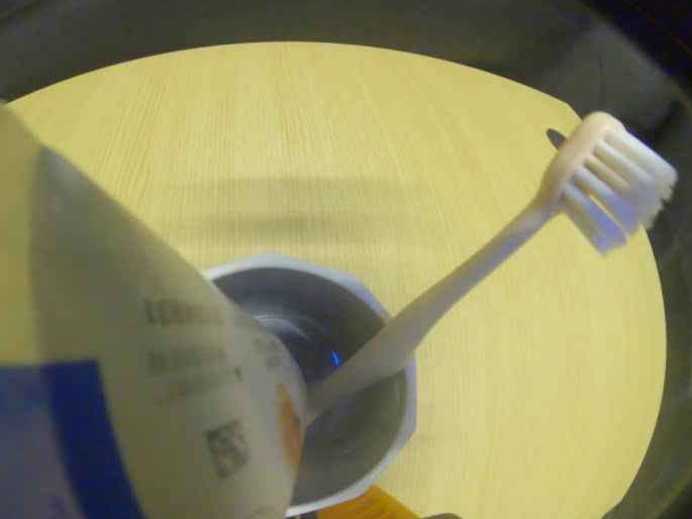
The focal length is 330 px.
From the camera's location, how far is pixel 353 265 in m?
0.210

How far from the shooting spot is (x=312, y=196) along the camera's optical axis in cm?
22.2

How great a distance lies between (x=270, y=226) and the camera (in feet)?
0.672

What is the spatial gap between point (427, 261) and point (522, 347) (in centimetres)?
10.3

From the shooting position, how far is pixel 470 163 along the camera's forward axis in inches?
10.63

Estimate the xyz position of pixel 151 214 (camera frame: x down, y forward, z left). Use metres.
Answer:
(-0.040, 0.191, 0.124)

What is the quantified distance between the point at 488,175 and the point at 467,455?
0.811 feet

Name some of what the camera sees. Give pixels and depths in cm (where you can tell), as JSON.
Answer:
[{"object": "desktop", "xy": [287, 132], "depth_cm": 24.2}, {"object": "toothbrush", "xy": [469, 274]}, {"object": "toothpaste", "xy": [74, 404]}, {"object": "cup", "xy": [363, 309]}]

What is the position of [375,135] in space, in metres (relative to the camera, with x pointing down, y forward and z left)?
(-0.115, 0.258, -0.029)

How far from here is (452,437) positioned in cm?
17.7

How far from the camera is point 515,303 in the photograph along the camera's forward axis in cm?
22.8

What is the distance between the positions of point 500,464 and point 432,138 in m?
0.292

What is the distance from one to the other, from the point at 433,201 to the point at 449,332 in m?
0.107

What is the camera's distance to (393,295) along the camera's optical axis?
0.686 ft

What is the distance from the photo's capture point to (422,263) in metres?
0.222

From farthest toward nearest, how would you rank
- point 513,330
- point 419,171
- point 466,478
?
point 419,171 → point 513,330 → point 466,478

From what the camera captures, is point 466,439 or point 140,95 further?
point 140,95

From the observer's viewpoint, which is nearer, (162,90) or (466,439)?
(466,439)
